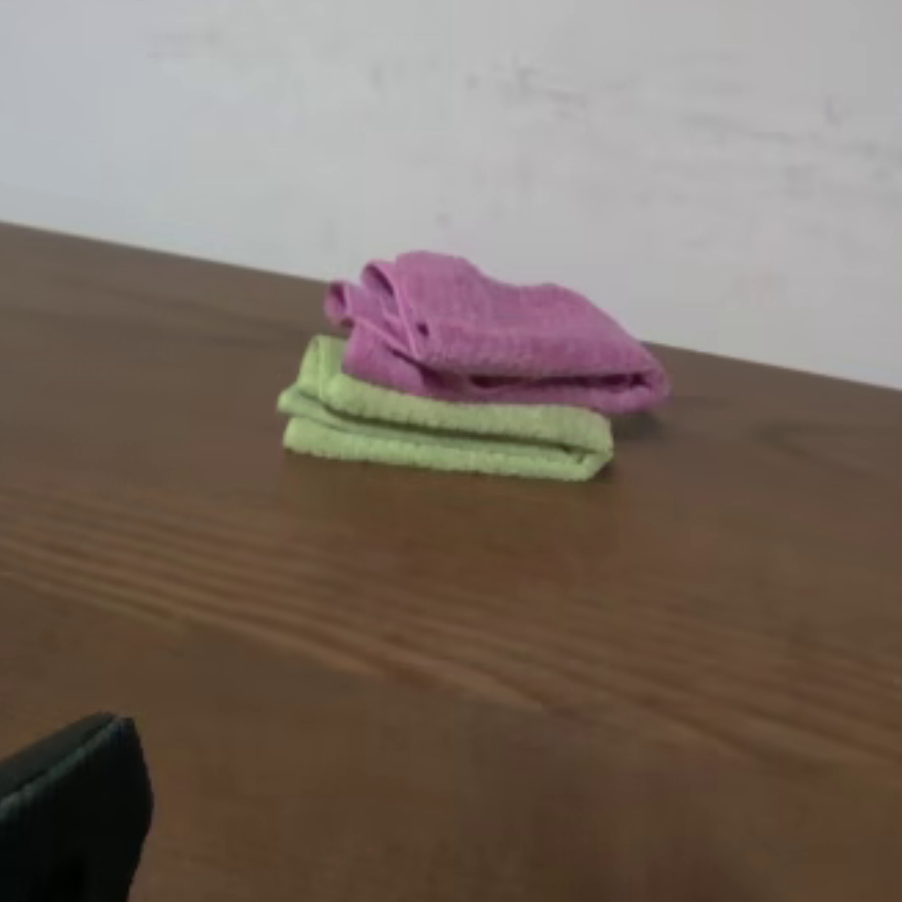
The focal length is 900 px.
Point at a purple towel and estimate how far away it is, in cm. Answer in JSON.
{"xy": [466, 339], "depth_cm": 42.0}
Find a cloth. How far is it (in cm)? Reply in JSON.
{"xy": [361, 422], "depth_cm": 43.6}
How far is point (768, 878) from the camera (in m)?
0.277
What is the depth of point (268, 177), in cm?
65.3
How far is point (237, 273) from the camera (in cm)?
63.7
